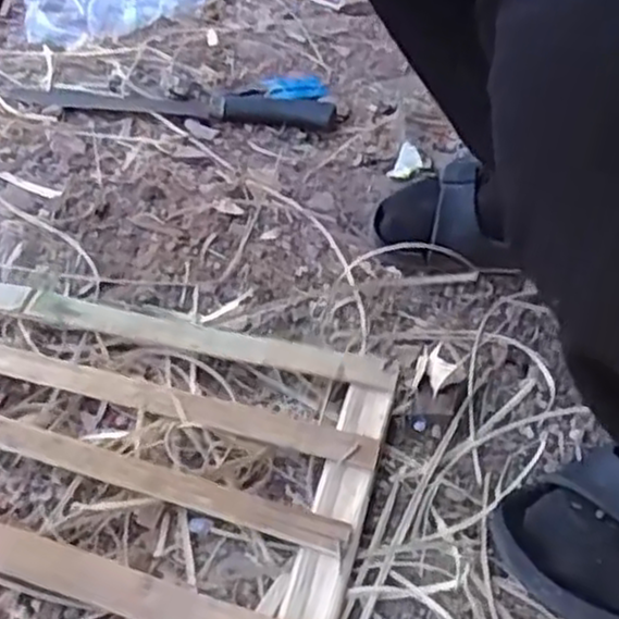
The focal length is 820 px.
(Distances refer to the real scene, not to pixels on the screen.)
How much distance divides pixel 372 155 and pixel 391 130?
3.8 cm

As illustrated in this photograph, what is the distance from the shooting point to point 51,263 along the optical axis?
58.7 centimetres

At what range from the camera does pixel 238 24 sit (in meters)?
0.90

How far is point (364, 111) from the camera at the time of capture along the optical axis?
0.78m

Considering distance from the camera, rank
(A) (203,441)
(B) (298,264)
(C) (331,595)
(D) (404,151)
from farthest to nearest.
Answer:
(D) (404,151) → (B) (298,264) → (A) (203,441) → (C) (331,595)

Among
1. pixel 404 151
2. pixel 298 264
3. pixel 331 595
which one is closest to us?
pixel 331 595

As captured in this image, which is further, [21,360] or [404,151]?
[404,151]

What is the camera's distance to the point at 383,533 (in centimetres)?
44.4

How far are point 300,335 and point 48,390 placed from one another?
0.17 m

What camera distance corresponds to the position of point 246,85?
809 mm

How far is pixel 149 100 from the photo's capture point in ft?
2.51

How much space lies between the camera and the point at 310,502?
1.505ft

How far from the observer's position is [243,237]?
2.053 ft

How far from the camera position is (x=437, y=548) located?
44.1cm

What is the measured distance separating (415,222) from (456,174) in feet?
0.19

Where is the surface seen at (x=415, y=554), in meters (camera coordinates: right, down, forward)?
(0.056, 0.130, 0.435)

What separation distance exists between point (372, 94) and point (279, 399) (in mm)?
418

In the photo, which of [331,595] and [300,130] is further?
[300,130]

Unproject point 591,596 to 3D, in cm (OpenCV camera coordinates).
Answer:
(13.8, 14.1, 40.3)

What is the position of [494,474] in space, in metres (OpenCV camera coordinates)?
(0.111, 0.099, 0.491)

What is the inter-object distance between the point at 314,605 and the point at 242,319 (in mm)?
213

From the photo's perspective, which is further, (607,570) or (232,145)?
(232,145)
